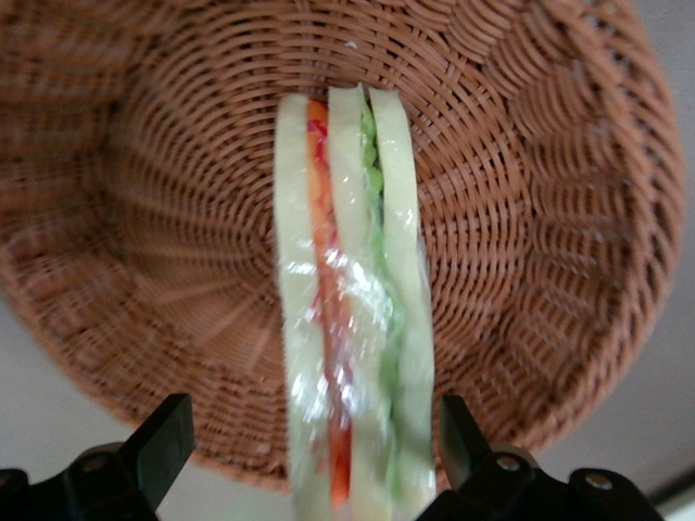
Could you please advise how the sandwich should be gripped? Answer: Please grip it gently across its sides so that the soft bread and filling aren't squashed.
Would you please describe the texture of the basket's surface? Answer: It has a ridged, woven texture made of interlaced strands.
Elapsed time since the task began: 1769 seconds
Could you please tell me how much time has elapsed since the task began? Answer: 1769 seconds have elapsed since the task began.
Where along the depth axis is the spot at pixel (43,307), counting from the camera? Answer: ~21.4 cm
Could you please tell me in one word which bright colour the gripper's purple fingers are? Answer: Black.
Which is closest to the camera between the sandwich @ (348,316) and the basket @ (520,217)? Answer: the sandwich
